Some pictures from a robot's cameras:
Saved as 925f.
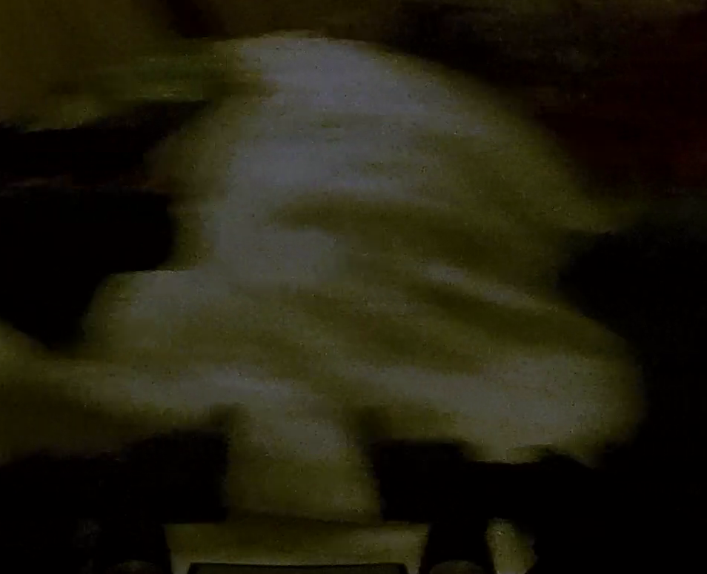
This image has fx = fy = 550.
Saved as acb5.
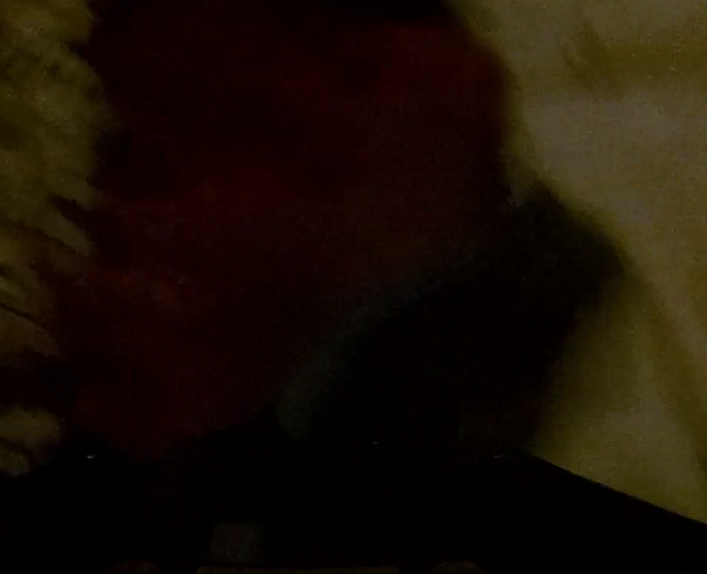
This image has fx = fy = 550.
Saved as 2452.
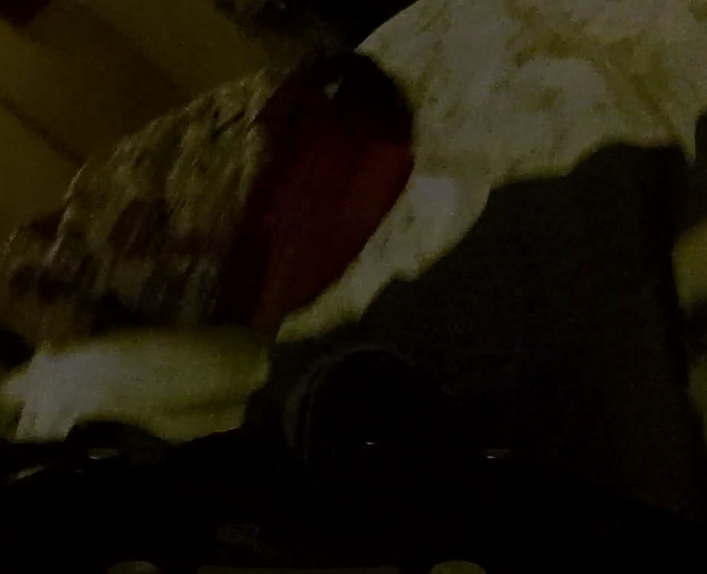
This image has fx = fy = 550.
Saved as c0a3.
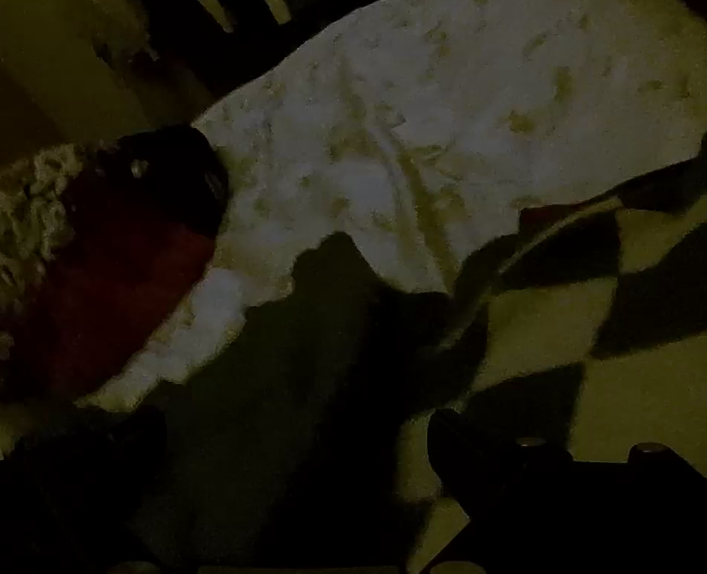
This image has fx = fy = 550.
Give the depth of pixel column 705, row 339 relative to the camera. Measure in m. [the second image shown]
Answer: About 0.15 metres
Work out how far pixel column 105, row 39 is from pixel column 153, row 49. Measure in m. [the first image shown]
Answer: About 0.14 metres
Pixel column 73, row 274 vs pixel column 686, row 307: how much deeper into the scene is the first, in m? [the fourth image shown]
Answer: About 0.49 metres
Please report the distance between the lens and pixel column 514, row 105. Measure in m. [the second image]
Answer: About 0.27 metres
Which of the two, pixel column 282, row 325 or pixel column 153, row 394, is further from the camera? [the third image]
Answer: Pixel column 282, row 325
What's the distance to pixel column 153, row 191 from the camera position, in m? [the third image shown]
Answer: About 0.68 metres
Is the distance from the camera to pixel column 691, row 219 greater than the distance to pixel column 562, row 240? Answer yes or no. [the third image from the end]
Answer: No
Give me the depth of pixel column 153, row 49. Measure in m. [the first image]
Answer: About 1.32 metres
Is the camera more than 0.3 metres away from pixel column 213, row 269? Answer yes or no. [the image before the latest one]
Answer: Yes
